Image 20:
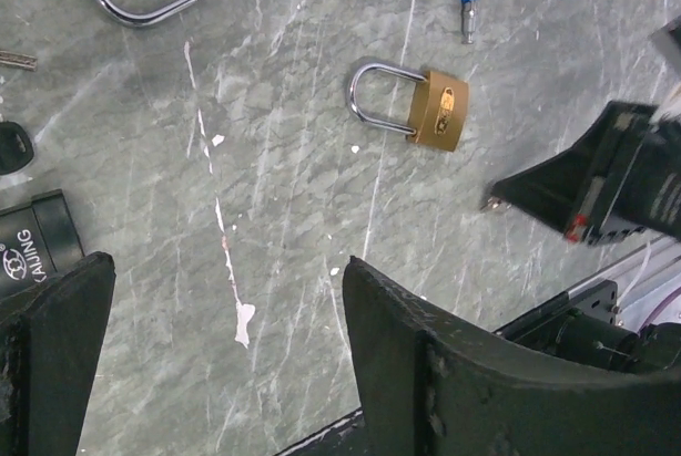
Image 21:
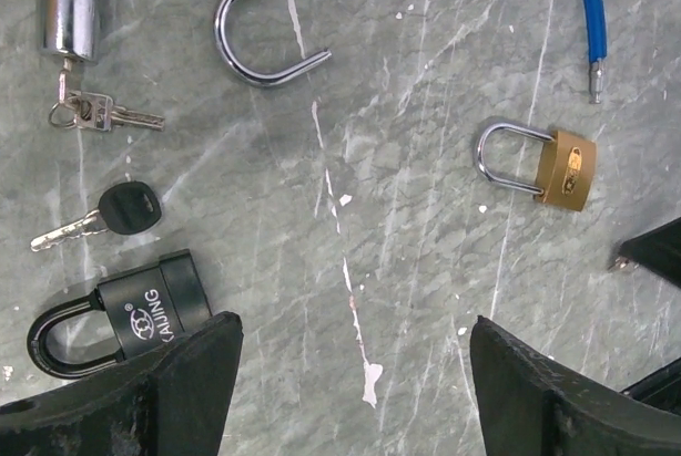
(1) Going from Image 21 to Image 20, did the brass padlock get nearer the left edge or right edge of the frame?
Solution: Left edge.
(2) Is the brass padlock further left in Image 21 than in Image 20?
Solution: No.
